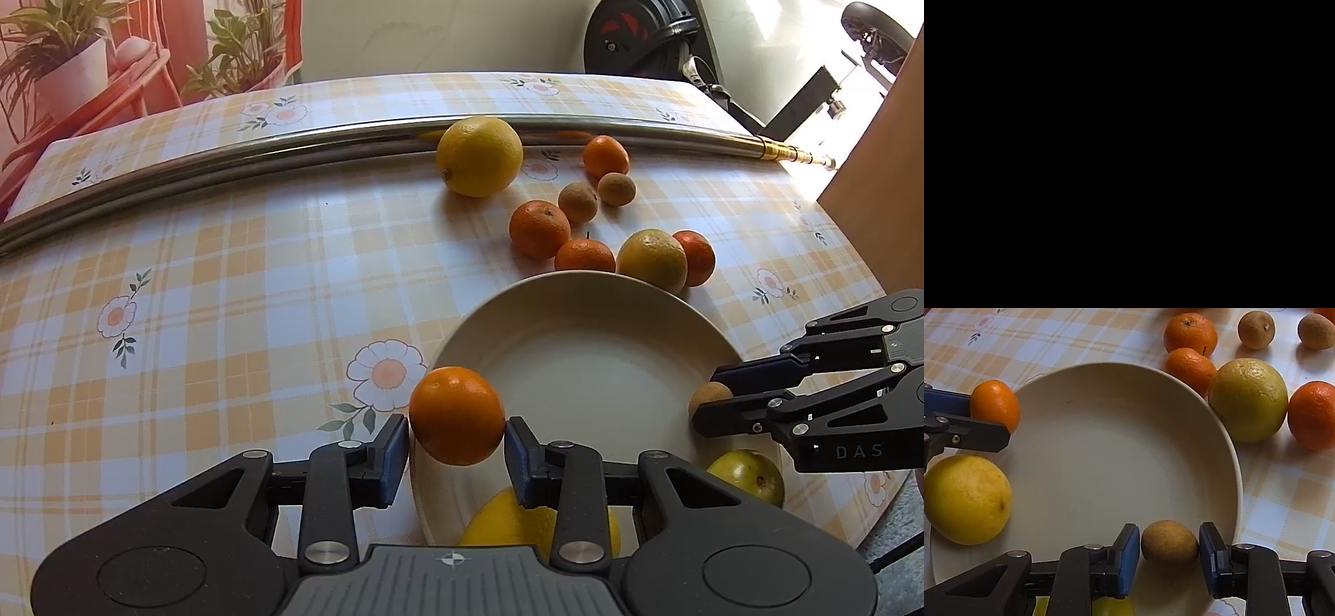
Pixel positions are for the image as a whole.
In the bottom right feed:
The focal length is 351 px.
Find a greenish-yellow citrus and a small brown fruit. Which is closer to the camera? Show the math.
Greenish-yellow citrus: at (1248, 399), depth ≈ 17.8 cm
Small brown fruit: at (1169, 541), depth ≈ 13.4 cm
Compare the depths: 13.4 < 17.8
Closer to the camera: small brown fruit
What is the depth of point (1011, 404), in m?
0.204
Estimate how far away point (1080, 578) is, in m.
0.078
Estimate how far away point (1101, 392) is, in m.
0.232
